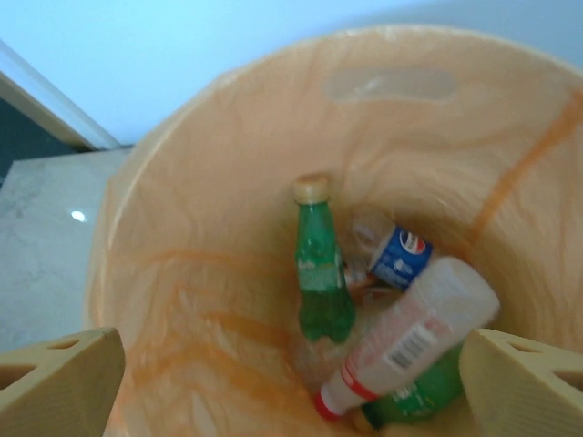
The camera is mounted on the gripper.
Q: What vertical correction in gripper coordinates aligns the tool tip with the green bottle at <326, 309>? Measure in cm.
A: down by 15.1 centimetres
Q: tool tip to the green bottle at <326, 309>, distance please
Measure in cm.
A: 24.1 centimetres
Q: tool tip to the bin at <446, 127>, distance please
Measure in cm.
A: 20.9 centimetres
